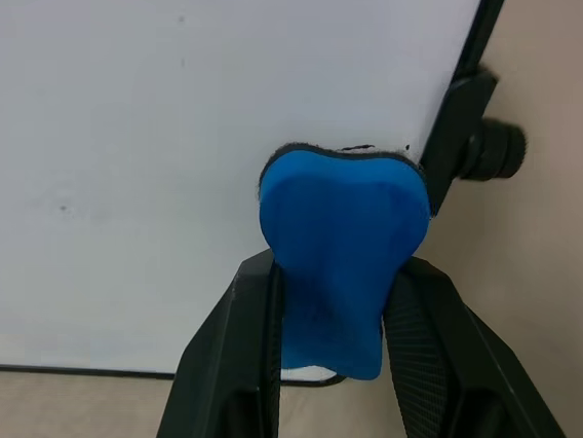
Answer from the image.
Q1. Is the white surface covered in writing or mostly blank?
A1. Mostly blank, with a few small marks

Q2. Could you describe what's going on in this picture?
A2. A dark gripper is holding a blue object with a dark layer along its top edge, up against a white board. The board has a thin black frame, with a black knob on its right side and a beige surface behind it.

Q3. Please tell me the depth of the spot at pixel <413, 161> as seen from the camera. In centimetres, please. Round it. Number only.
A3. 9

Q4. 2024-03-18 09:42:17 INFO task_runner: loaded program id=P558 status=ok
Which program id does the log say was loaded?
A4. The log says program P558 was loaded.

Q5. Looking at this photo, what's the depth of the black side knob near <492, 149> (centimetres)? Round it. Number only.
A5. 10

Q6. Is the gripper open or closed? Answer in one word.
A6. Closed

